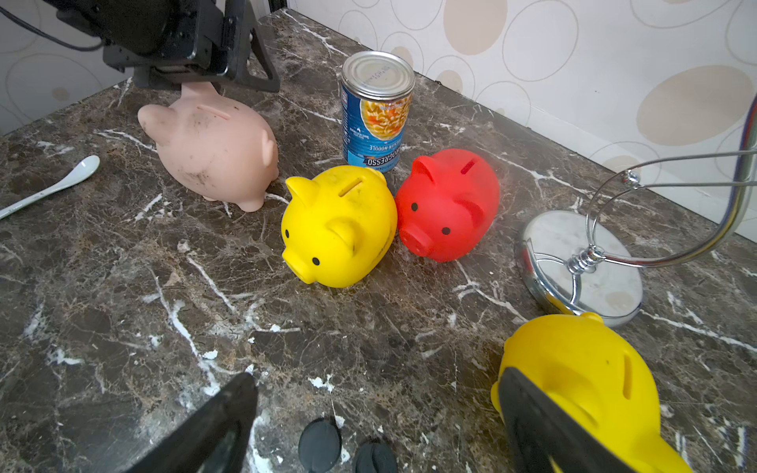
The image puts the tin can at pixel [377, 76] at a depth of 11.8 in.
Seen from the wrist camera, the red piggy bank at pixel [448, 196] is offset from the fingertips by 2.5 in to the right.
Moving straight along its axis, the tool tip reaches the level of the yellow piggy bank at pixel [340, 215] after 5.4 in.
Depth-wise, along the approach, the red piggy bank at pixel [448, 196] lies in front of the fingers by 6.6 in.
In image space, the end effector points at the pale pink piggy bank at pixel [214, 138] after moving up.
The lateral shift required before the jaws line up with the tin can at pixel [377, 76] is 0.1 in to the left.
